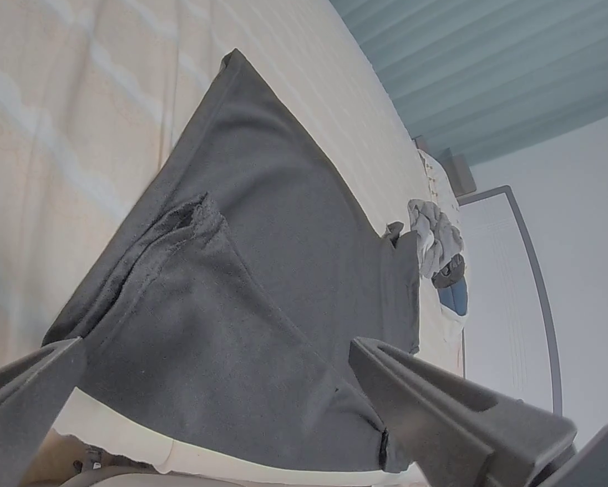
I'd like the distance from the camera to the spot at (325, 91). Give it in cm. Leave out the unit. 48.5
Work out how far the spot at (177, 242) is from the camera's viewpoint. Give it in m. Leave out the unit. 0.156
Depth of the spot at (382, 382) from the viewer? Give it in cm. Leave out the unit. 8.5
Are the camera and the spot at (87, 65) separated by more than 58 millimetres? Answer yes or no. yes
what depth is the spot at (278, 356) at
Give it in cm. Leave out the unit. 22.0
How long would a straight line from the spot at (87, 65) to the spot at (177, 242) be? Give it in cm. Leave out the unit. 12.9
